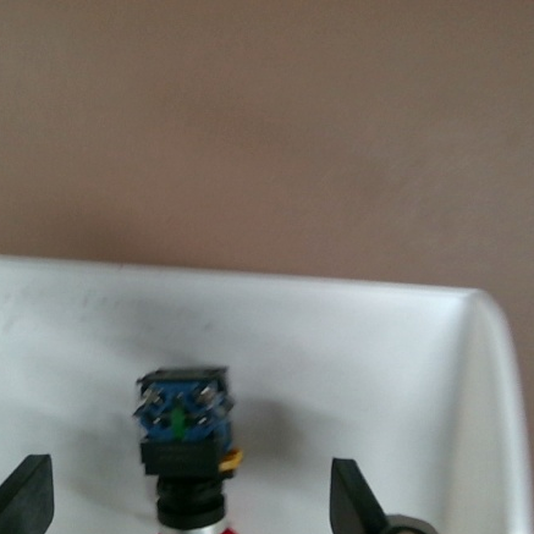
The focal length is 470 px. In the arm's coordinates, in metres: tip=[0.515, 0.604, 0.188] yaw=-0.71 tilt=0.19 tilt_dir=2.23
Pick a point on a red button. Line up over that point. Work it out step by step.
Red button: at (188, 490)
Going straight down, the gripper lands at: (212, 436)
Offset right in the picture ≈ -0.009 m
Offset up in the picture ≈ -0.021 m
Picture right, in the arm's axes = (cos(yaw), sin(yaw)) = (cos(-0.71), sin(-0.71)) = (0.758, -0.652)
Picture up, in the arm's axes = (-sin(yaw), cos(yaw)) = (0.652, 0.758)
Move = offset right * picture right + offset up * picture up = -0.009 * (0.758, -0.652) + (-0.021) * (0.652, 0.758) = (-0.021, -0.010) m
New position = tip + move = (0.515, 0.604) + (-0.021, -0.010) = (0.494, 0.594) m
Length of the move = sqrt((-0.021)^2 + (-0.010)^2) = 0.023 m
Lined up before the move (within 0.02 m)? 0.023 >= 0.02, so no
